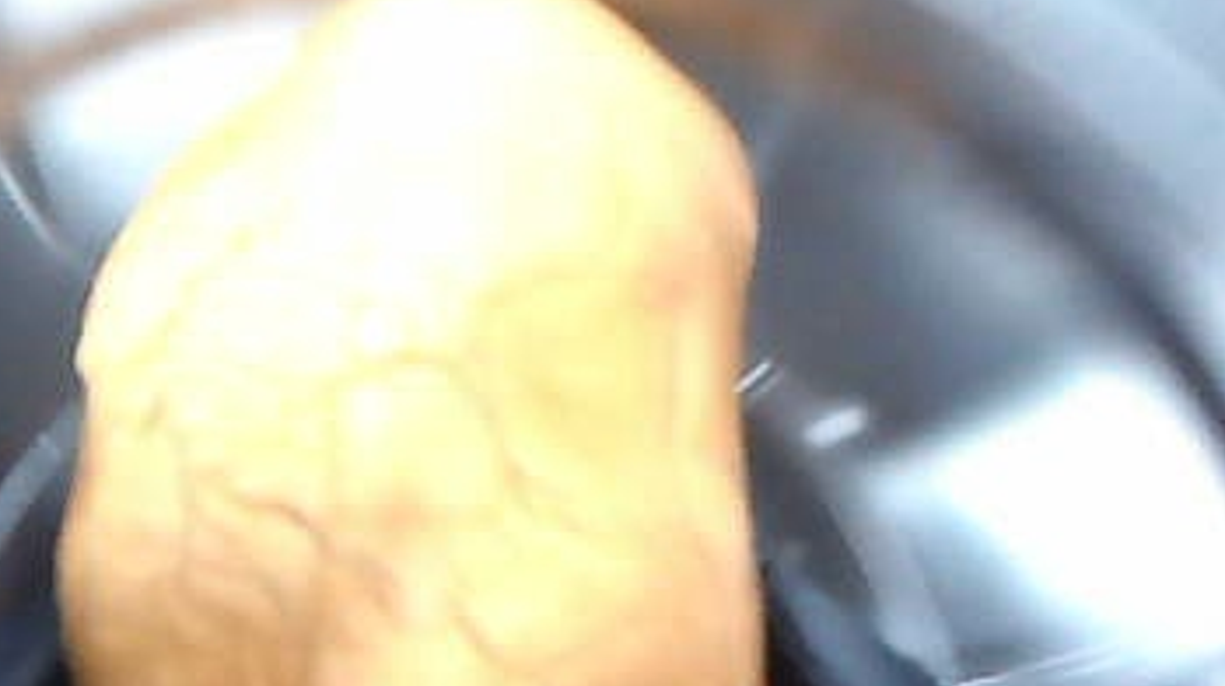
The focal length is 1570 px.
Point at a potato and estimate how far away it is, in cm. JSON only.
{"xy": [411, 572], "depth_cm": 8.9}
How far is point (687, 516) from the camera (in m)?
0.10
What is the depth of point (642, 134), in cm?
10.5
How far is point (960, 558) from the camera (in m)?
0.14
